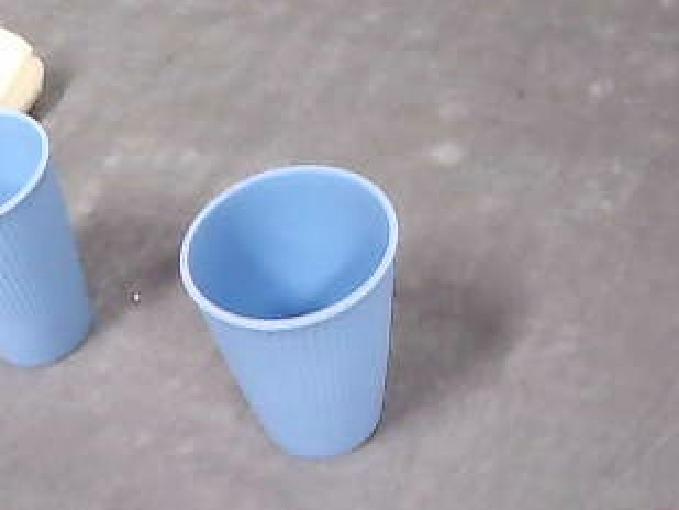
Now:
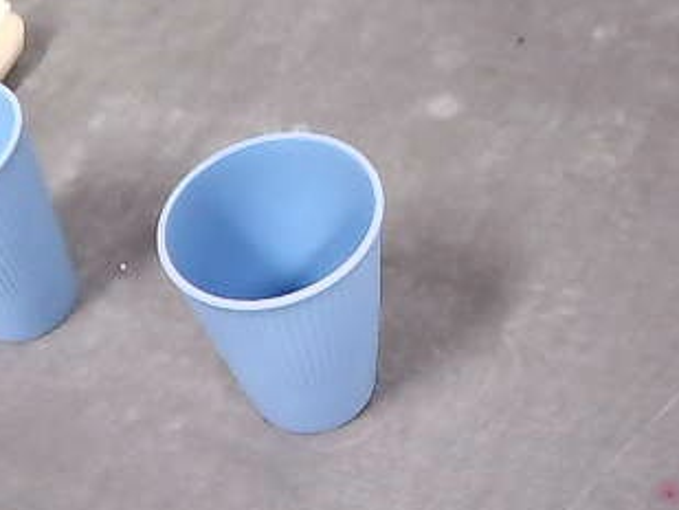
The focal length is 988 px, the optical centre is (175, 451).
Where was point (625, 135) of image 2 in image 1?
[621, 183]
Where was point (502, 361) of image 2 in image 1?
[504, 393]
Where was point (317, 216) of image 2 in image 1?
[330, 249]
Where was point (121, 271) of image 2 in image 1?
[135, 302]
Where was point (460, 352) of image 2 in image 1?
[463, 384]
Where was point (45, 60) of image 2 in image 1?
[62, 101]
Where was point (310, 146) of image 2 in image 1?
[327, 179]
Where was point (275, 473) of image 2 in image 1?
[284, 496]
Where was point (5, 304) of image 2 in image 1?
[23, 328]
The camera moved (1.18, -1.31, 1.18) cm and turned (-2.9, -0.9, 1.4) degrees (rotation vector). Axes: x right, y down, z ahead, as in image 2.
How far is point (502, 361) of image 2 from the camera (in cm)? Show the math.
Match in image 1: (504, 393)
Lens distortion: small
Without the rotation = (504, 393) rotated by (2.9, 0.9, -1.4) degrees = (521, 334)
Parallax in y = 334 − 361 = -27 px
Pixels from centre = 334 − 451 = -117 px
Depth = (focal length × move down − pixels from centre × move ahead) / parallax = (988 × (-1.31) − (-117) × 1.18) / (-27) = (-1294.28 − (-138.06)) / (-27) = -1156.22 / (-27) = 42.8 cm
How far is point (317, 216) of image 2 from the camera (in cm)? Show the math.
Match in image 1: (330, 249)
Lens distortion: small
Without the rotation = (330, 249) rotated by (2.9, 0.9, -1.4) degrees = (342, 192)
Parallax in x = 342 − 317 = 25 px
Pixels from centre = 342 − 175 = 167 px
Depth = (focal length × move right − pixels from centre × move ahead) / parallax = (988 × 1.18 − 167 × 1.18) / 25 = (1165.84 − 197.06) / 25 = 968.78 / 25 = 38.8 cm
